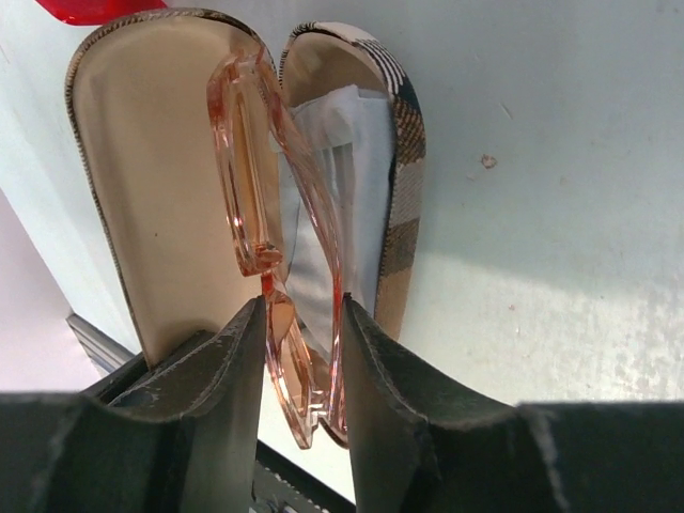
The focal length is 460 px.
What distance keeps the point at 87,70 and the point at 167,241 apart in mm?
60

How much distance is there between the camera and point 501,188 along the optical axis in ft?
0.414

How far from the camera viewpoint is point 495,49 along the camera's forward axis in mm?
109

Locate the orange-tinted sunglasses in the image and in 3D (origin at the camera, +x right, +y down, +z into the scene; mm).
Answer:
(246, 161), at (-32, -32, 153)

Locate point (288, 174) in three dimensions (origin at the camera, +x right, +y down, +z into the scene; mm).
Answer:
(-20, -29, 164)

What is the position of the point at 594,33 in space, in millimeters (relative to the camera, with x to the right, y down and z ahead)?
(51, -45, 96)

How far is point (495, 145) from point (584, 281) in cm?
4.3

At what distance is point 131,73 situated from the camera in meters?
0.125

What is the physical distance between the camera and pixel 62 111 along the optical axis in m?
0.281

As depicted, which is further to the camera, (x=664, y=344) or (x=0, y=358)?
(x=0, y=358)

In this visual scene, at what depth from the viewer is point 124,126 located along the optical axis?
0.131 m

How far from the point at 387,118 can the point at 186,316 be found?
111 mm

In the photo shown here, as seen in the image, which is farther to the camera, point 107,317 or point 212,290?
point 107,317

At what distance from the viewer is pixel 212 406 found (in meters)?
0.067

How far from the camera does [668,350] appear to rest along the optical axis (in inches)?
4.78

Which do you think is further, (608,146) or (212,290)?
(212,290)

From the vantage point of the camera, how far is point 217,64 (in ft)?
0.455
